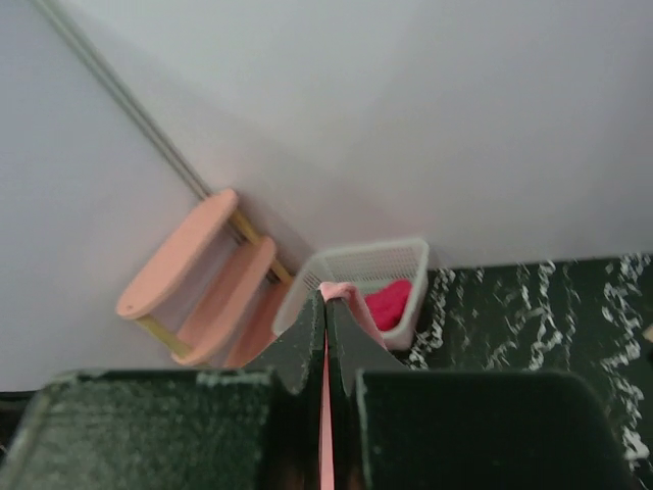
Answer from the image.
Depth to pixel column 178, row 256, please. Roughly 0.841 m.
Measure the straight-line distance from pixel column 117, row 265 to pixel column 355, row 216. Roughly 0.541 m.
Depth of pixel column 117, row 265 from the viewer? Roughly 0.876 m.
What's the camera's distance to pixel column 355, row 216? Roughly 0.923 m.
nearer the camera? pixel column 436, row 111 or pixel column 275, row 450 Pixel column 275, row 450.
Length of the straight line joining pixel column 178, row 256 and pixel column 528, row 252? Roughly 0.728 m.
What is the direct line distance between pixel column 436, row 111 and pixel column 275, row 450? Roughly 0.697 m.
